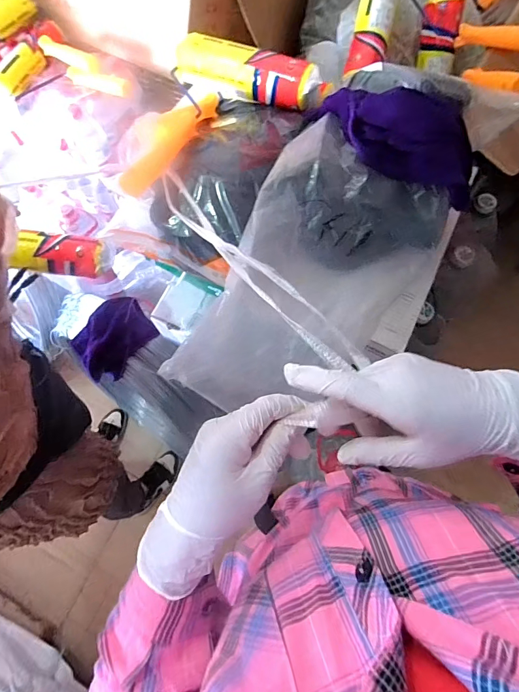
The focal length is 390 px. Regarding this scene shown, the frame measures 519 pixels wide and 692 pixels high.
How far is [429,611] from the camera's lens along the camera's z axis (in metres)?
0.23

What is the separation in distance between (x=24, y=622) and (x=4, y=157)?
55.42 inches

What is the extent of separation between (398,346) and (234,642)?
429mm

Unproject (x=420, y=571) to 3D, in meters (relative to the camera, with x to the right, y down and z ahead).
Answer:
(0.097, 0.136, 0.257)

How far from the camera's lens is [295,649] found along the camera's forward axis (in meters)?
0.24

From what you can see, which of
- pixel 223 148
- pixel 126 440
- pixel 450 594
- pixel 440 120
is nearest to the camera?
pixel 450 594

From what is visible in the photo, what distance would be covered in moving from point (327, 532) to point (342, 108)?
1.640 ft

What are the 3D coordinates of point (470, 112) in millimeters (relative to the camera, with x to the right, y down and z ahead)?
(301, -338, 547)

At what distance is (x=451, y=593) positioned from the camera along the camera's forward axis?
0.24m

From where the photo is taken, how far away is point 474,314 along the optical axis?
1.21 metres

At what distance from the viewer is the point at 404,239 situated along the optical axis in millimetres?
529

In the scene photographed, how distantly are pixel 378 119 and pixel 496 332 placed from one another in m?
0.96

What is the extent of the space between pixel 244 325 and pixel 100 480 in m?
0.48

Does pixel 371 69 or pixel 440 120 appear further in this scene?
pixel 371 69

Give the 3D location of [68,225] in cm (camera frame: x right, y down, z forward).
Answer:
(-51.2, -32.7, 100.2)

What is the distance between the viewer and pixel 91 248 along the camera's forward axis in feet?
2.06

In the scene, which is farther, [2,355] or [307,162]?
[307,162]

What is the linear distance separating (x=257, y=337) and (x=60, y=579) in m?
1.30

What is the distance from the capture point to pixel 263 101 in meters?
0.59

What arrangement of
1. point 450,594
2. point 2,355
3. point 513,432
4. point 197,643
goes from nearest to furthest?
point 450,594 < point 513,432 < point 197,643 < point 2,355

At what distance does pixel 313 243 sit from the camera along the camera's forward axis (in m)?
0.50

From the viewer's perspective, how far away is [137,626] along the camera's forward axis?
304 mm

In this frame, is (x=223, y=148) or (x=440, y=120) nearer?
(x=440, y=120)
